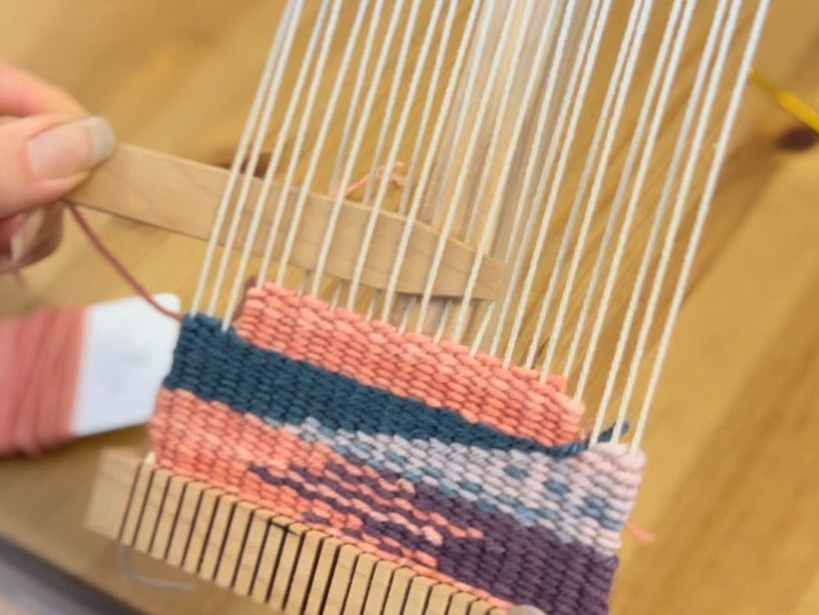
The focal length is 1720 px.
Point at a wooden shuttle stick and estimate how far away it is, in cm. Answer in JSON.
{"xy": [201, 199], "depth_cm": 51.1}
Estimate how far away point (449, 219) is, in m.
0.494
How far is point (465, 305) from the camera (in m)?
0.481
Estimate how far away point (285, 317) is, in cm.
49.2
